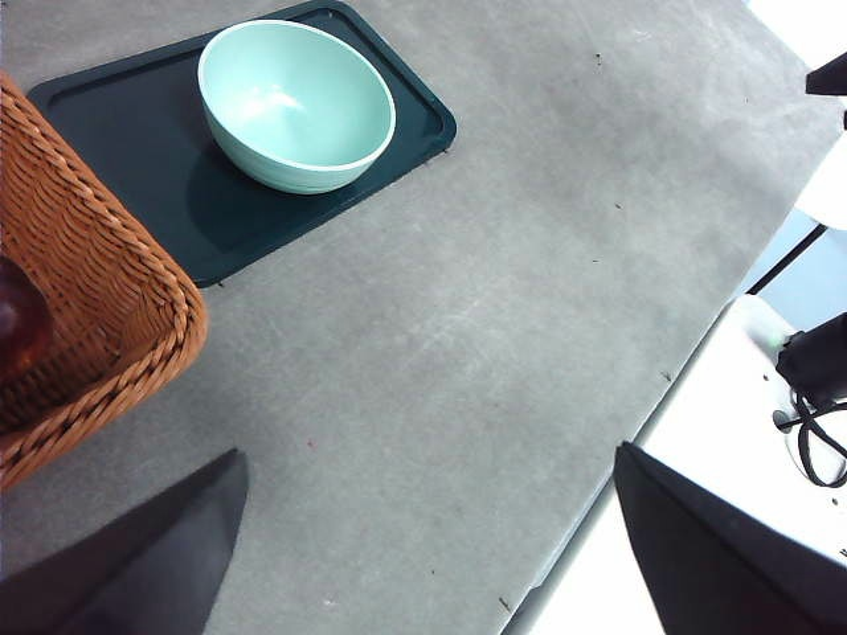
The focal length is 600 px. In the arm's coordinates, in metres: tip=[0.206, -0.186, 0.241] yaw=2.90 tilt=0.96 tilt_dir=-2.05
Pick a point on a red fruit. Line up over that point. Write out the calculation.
Red fruit: at (24, 314)
Going straight down, the gripper lands at: (297, 602)
Error right in the image: about -0.136 m
Error up in the image: about 0.099 m
Image right, in the arm's axes = (cos(yaw), sin(yaw)) = (cos(2.90), sin(2.90)) = (-0.971, 0.239)
Image up, in the arm's axes = (-sin(yaw), cos(yaw)) = (-0.239, -0.971)
Move = error right * image right + error up * image up = -0.136 * (-0.971, 0.239) + 0.099 * (-0.239, -0.971) = (0.108, -0.129) m
New position = tip + move = (0.206, -0.186) + (0.108, -0.129) = (0.314, -0.315) m
Length of the move = sqrt(0.108^2 + (-0.129)^2) = 0.168 m
Lined up before the move (within 0.02 m)? 0.168 >= 0.02, so no
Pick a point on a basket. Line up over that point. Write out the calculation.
Basket: at (127, 310)
Going straight down, the gripper lands at: (297, 602)
Error right in the image: about -0.103 m
Error up in the image: about 0.123 m
Image right, in the arm's axes = (cos(yaw), sin(yaw)) = (cos(2.90), sin(2.90)) = (-0.971, 0.239)
Image up, in the arm's axes = (-sin(yaw), cos(yaw)) = (-0.239, -0.971)
Move = error right * image right + error up * image up = -0.103 * (-0.971, 0.239) + 0.123 * (-0.239, -0.971) = (0.071, -0.144) m
New position = tip + move = (0.206, -0.186) + (0.071, -0.144) = (0.277, -0.330) m
Length of the move = sqrt(0.071^2 + (-0.144)^2) = 0.161 m
Lined up before the move (within 0.02 m)? 0.161 >= 0.02, so no
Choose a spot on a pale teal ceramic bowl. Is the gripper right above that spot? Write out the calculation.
Pale teal ceramic bowl: at (301, 115)
Going straight down, the gripper lands at: (297, 602)
Error right in the image: about -0.038 m
Error up in the image: about 0.312 m
Image right, in the arm's axes = (cos(yaw), sin(yaw)) = (cos(2.90), sin(2.90)) = (-0.971, 0.239)
Image up, in the arm's axes = (-sin(yaw), cos(yaw)) = (-0.239, -0.971)
Move = error right * image right + error up * image up = -0.038 * (-0.971, 0.239) + 0.312 * (-0.239, -0.971) = (-0.038, -0.312) m
New position = tip + move = (0.206, -0.186) + (-0.038, -0.312) = (0.168, -0.498) m
Length of the move = sqrt((-0.038)^2 + (-0.312)^2) = 0.314 m
Lined up (within 0.02 m)? 0.314 >= 0.02, so no
